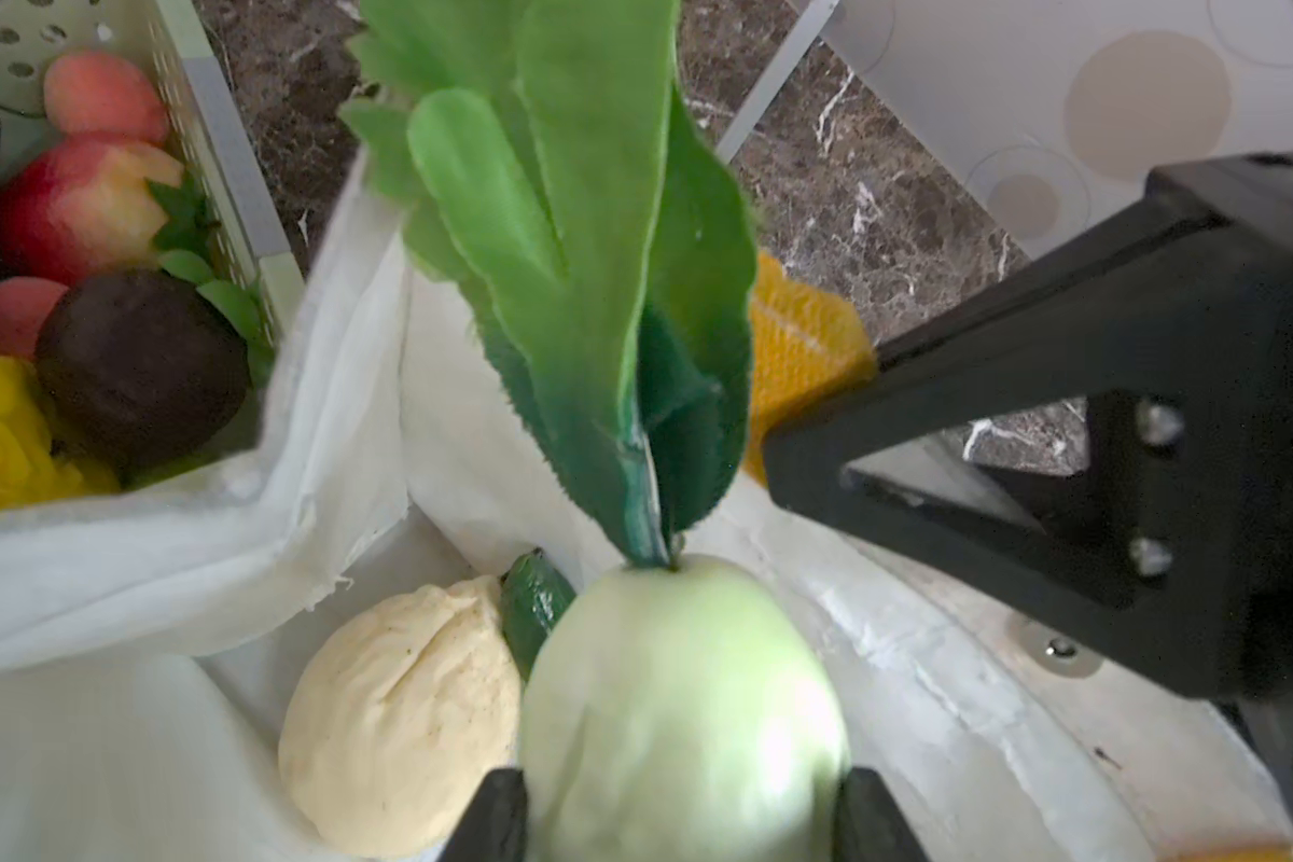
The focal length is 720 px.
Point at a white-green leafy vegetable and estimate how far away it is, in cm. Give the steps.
Position in the image: (683, 731)
Endpoints: (530, 799), (834, 799)
Span in pixels = 834 - 530 = 304 px
True span ≈ 3.6 cm
Distance from the camera = focal length * true span / span in pixels = 720 * 3.6 / 304 = 8.5 cm
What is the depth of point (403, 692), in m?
0.228
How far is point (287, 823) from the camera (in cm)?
23.7
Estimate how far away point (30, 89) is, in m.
0.296
